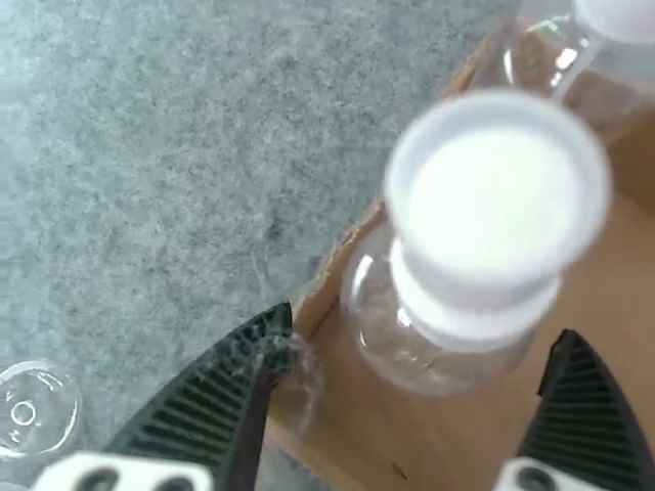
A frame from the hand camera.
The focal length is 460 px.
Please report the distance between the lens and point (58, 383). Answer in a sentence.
From the viewpoint of this photo, point (58, 383) is 7.0 in away.
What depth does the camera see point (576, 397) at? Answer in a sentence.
Point (576, 397) sits 3.6 in from the camera.
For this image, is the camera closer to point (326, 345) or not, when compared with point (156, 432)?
No
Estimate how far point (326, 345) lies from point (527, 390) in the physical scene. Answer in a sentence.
As the crow flies, point (527, 390) to point (326, 345) is 3.1 in.
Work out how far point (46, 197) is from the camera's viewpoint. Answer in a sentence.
In camera coordinates, point (46, 197) has a depth of 7.8 in.
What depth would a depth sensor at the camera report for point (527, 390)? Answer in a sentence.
From where the picture was taken, point (527, 390) is about 6.9 in away.
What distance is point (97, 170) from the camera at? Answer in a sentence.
The distance from the camera to point (97, 170) is 8.0 in.
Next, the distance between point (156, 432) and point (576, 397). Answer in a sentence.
distance from point (156, 432) to point (576, 397) is roughly 3.2 in
